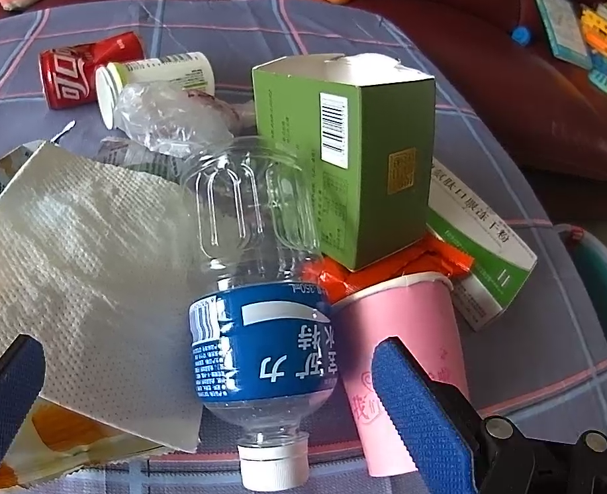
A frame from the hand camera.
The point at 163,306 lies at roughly 7.2 in from the camera.
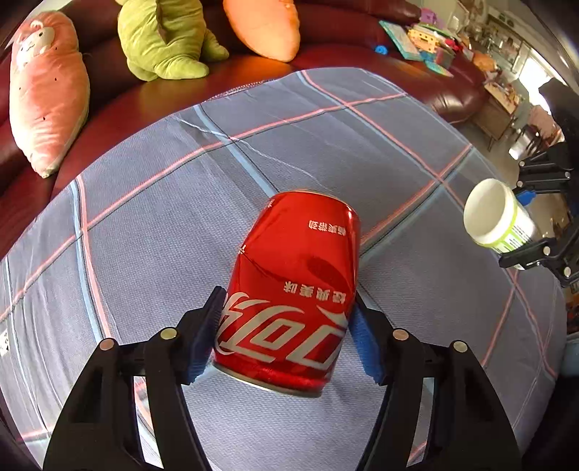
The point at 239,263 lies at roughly 3.9 in from the camera.
